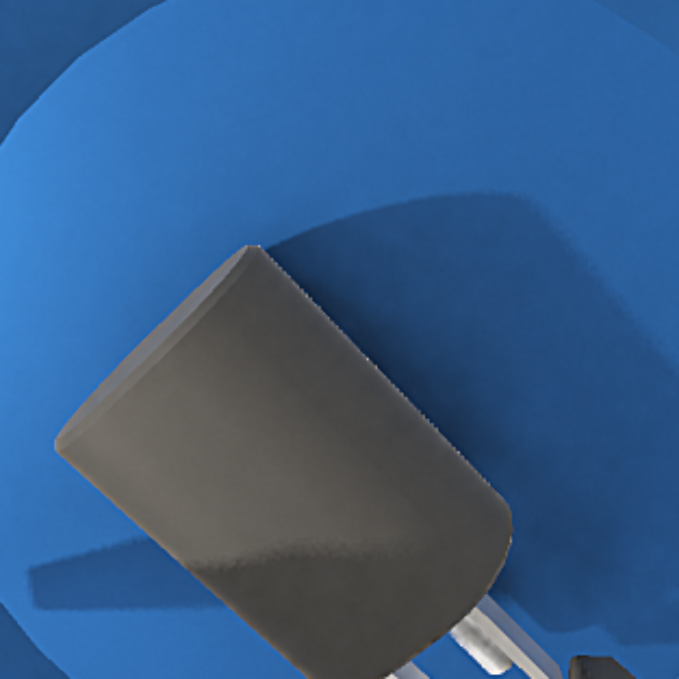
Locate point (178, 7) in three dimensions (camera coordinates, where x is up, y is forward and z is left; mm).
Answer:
(36, 108, 18)

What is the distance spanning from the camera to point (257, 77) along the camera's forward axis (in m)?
0.110

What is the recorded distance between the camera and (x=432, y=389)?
4.71 inches

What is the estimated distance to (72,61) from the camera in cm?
10.9

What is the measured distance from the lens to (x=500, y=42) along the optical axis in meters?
0.108

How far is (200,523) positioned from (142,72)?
51mm

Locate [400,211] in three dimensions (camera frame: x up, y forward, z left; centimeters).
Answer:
(1.5, 11.4, -0.7)

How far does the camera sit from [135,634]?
0.428 feet

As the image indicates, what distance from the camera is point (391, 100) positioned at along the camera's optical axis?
0.110 meters

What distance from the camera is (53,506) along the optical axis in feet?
0.410

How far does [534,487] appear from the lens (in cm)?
12.3

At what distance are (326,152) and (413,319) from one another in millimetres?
22
